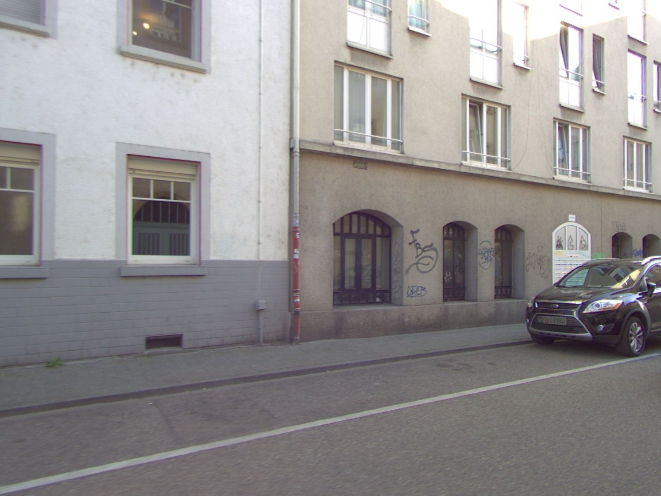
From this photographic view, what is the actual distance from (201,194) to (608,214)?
12146 mm

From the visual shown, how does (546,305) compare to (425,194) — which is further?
(425,194)

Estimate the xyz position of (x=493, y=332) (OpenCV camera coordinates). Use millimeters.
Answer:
(3431, 1719, 9284)

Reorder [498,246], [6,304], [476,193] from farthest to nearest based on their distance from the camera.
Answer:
[498,246]
[476,193]
[6,304]

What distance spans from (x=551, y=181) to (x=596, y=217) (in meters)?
2.49

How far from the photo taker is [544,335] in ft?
29.6

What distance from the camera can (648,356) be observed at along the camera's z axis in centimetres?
737

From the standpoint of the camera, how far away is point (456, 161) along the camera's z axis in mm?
10135

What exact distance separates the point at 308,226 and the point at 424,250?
114 inches

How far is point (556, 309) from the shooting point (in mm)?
7926

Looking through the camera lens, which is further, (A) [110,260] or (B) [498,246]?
(B) [498,246]

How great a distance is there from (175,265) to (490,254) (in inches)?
290

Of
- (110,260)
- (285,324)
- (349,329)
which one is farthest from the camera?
(349,329)

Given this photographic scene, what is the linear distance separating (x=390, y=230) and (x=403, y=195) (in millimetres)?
777

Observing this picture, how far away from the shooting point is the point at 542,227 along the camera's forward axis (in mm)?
11713

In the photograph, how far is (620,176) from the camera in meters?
13.8

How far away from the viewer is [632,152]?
1476 centimetres

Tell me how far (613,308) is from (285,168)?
19.9 feet

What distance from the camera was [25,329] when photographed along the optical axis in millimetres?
5655

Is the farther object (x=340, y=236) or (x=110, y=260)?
(x=340, y=236)

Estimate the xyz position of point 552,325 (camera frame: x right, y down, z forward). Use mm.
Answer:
(4021, 1349, 8067)

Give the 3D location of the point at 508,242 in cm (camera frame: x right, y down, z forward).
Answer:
(466, -14, 1159)

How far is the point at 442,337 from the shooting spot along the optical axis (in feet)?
28.3
